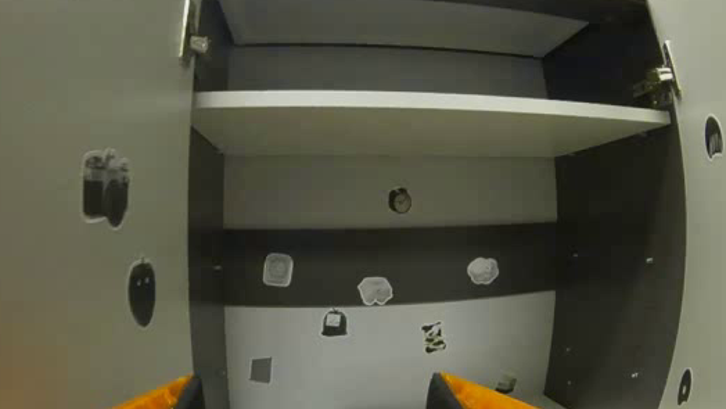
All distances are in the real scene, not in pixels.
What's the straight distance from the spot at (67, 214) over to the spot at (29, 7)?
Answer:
approx. 3.4 inches
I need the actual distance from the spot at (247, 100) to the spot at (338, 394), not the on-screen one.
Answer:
approx. 19.1 inches
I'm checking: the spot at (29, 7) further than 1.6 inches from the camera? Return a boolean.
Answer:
true
